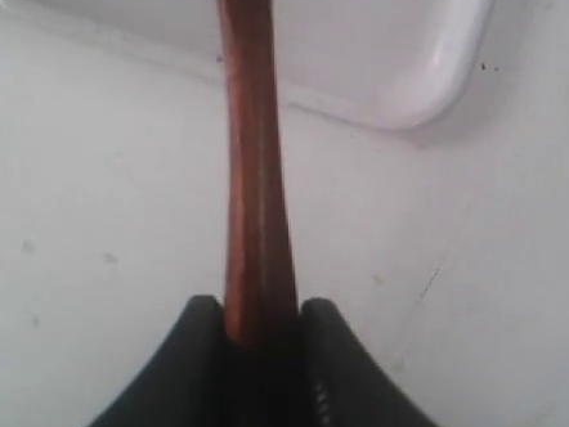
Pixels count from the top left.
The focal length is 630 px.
Q1. Any slim dark reddish-brown wooden spoon in view?
A1. Yes.

Q2. Any idea how far the point at (77, 335) is from the point at (67, 162) (inches)? Answer in a sentence.
A2. The vector from the point at (77, 335) to the point at (67, 162) has a length of 2.8 inches.

Q3. What's the range from the camera to the white rounded tray seen at (448, 36) (inches)? Answer in a sentence. Answer "NOT_FOUND" if you can't see it.
A3. The white rounded tray seen at (448, 36) has a depth from the camera of 10.4 inches.

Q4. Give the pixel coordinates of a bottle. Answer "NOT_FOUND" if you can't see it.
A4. NOT_FOUND

